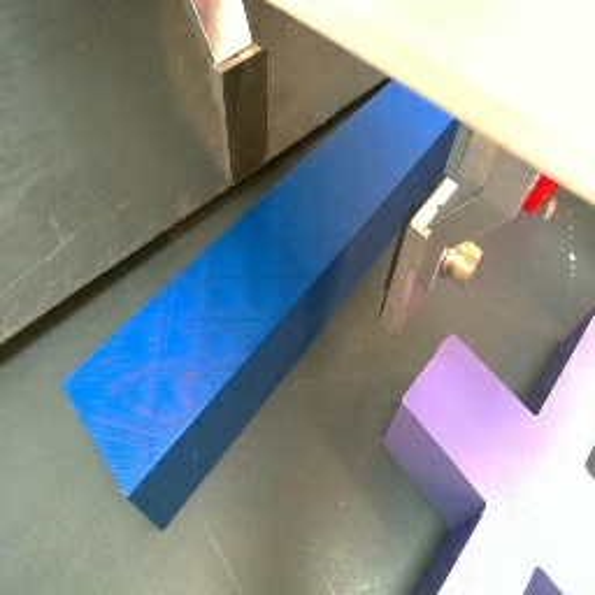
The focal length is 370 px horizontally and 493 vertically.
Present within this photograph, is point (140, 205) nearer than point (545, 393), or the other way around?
point (545, 393)

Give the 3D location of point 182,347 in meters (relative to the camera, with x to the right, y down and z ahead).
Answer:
(-0.035, 0.011, 0.118)

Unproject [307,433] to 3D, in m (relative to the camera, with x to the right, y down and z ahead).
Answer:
(0.007, 0.040, 0.145)

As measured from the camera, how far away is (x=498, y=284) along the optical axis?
182 millimetres

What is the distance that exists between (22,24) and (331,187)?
13.3cm

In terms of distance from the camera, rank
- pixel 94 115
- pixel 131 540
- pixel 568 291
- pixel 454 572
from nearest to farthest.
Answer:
1. pixel 454 572
2. pixel 131 540
3. pixel 94 115
4. pixel 568 291

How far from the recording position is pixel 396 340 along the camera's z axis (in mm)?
165

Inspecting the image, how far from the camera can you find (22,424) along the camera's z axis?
0.142 m

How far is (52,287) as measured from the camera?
0.503ft

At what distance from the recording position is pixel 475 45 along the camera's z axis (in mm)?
60

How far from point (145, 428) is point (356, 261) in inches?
3.90

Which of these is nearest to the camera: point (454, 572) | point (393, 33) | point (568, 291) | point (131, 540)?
point (393, 33)

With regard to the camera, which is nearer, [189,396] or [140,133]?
[189,396]

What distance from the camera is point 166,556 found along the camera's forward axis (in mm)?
124

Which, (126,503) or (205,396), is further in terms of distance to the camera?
(126,503)

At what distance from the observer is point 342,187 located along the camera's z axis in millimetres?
155

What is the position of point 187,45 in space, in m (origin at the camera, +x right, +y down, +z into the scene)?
(-0.050, -0.093, 0.176)

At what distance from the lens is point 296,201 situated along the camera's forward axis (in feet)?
0.491

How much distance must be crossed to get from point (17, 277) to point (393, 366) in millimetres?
160

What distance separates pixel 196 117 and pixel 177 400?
0.116m

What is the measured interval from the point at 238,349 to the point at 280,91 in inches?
5.21

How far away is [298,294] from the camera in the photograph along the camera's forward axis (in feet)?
0.423

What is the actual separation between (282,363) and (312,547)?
0.166 ft
